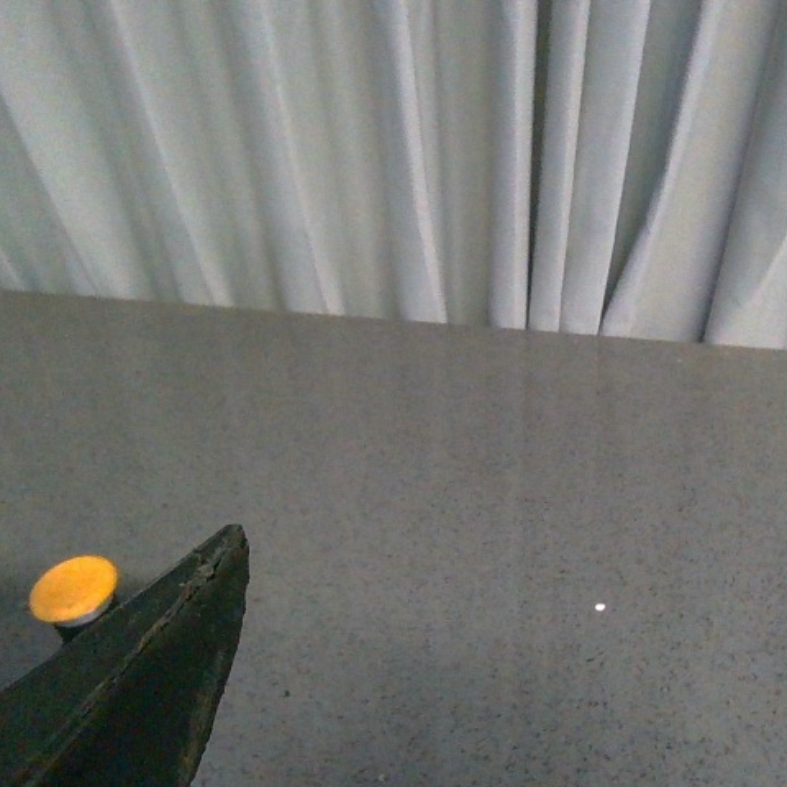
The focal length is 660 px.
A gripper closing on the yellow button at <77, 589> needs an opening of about 4 cm.
